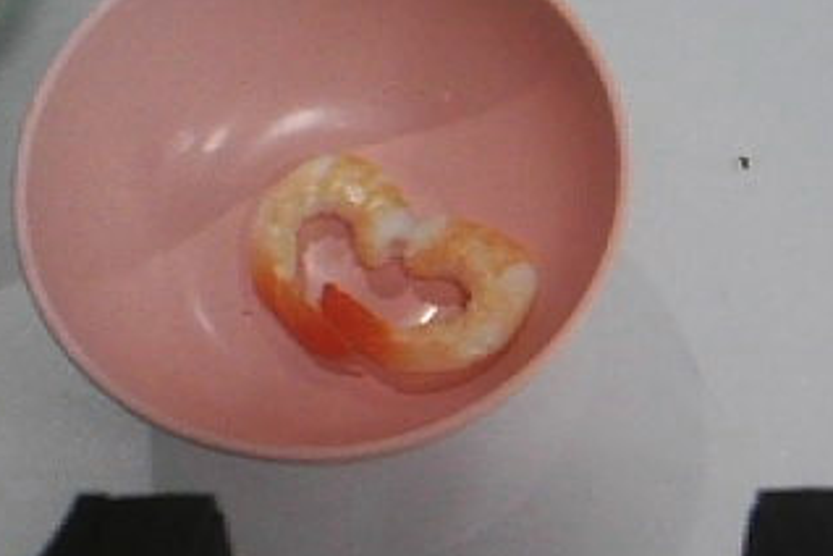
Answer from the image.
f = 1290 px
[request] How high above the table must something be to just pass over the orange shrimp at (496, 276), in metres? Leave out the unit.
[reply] 0.021
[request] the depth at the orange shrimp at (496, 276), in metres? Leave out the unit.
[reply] 0.313
